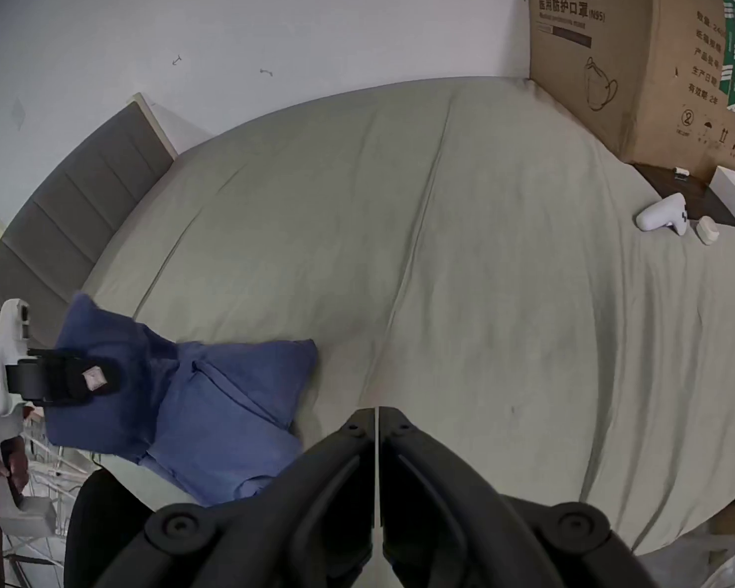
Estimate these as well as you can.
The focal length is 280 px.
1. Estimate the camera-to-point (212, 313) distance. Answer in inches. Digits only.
14.4
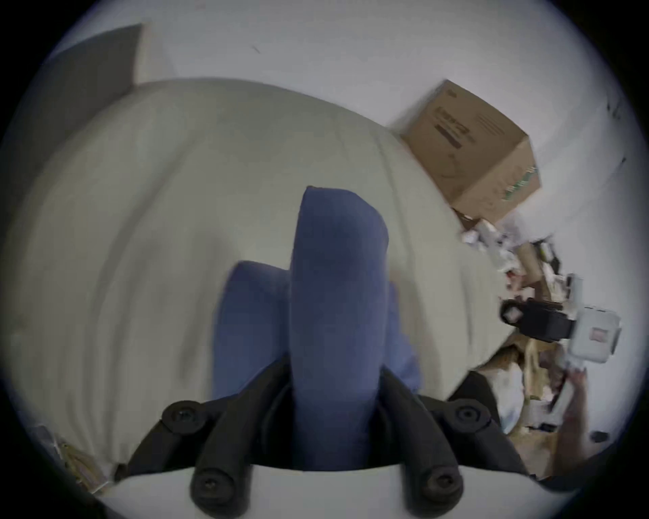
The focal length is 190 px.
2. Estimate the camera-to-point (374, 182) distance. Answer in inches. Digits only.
17.7
